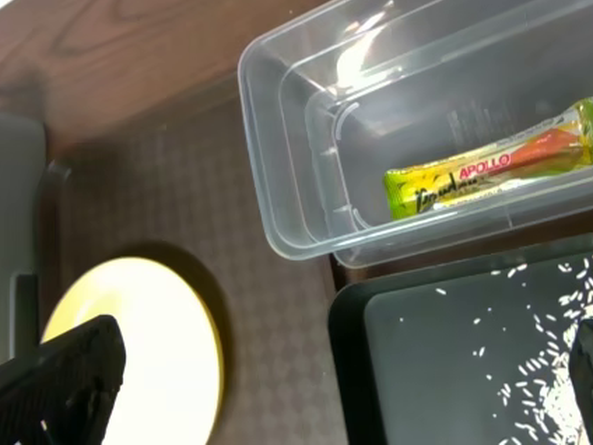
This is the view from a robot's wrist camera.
I need to center on the black tray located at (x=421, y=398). Shift left or right? Return JSON. Answer: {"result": "right"}
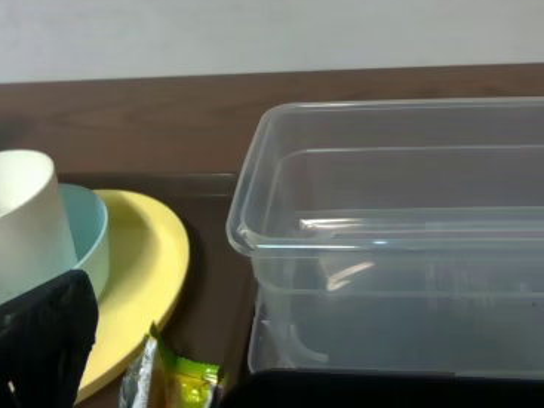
I need to center on the yellow plate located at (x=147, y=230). Shift left or right? Return JSON. Answer: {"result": "left"}
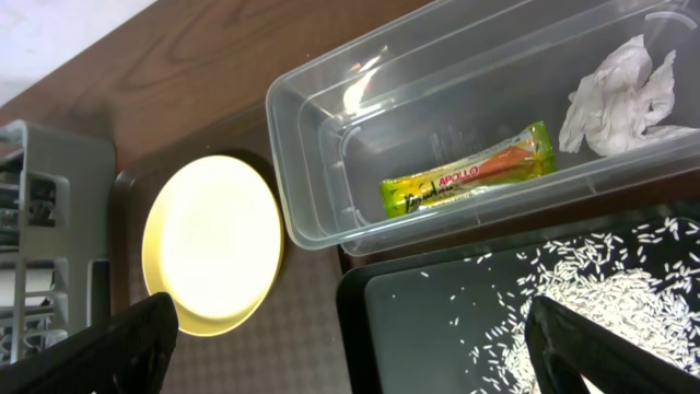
I need to center on the black tray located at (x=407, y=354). Shift left or right? Return JSON. Answer: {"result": "right"}
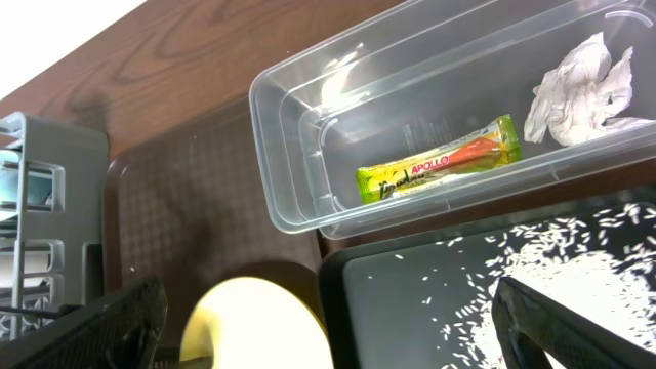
I need to center on the black tray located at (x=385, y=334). Shift left or right? Return JSON. Answer: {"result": "right"}
